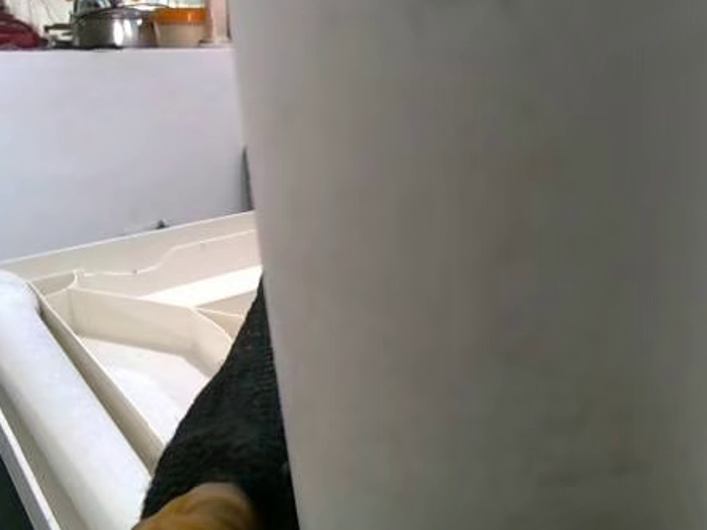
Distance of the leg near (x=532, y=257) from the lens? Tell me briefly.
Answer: Approximately 1.9 inches.
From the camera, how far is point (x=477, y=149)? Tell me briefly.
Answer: Close to 1.9 inches.
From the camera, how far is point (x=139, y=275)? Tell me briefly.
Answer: Around 19.9 inches.
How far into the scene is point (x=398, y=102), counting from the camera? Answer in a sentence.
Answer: I'd estimate 1.9 inches.
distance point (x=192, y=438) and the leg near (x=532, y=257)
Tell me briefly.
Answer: approx 1.5 inches
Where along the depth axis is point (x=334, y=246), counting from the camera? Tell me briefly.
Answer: Depth: 2.2 inches.
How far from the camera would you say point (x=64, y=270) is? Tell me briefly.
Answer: Depth: 19.8 inches.
